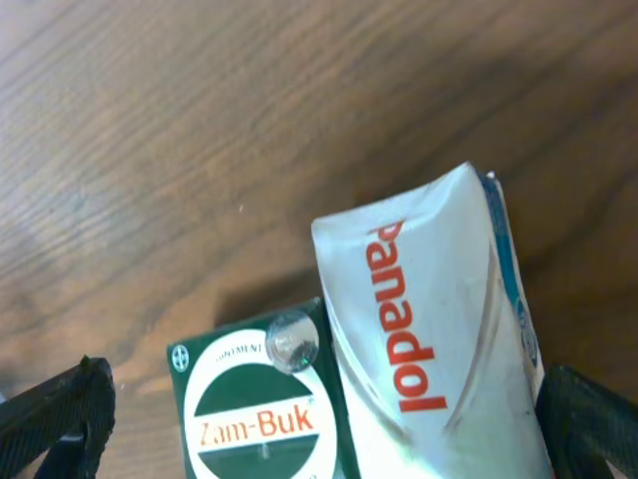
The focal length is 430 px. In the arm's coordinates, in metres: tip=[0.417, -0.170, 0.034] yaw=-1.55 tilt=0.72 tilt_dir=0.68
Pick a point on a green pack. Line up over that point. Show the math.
Green pack: pixel (258, 397)
Spot straight below the gripper: (343, 387)
Gap right in the image ≈ -0.026 m
Gap up in the image ≈ -0.005 m
Image right, in the arm's axes = (cos(yaw), sin(yaw)) = (cos(-1.55), sin(-1.55)) = (0.021, -1.000)
Image up, in the arm's axes = (-sin(yaw), cos(yaw)) = (1.000, 0.021)
Move = gap right × image right + gap up × image up = -0.026 × (0.021, -1.000) + (-0.005) × (1.000, 0.021) = (-0.006, 0.026) m
Target = tip + move = (0.417, -0.170) + (-0.006, 0.026) = (0.411, -0.144) m
Distance to move = √((-0.006)² + 0.026²) = 0.027 m
Lined up before moving (within 0.02 m)? 0.027 ≥ 0.02, so no
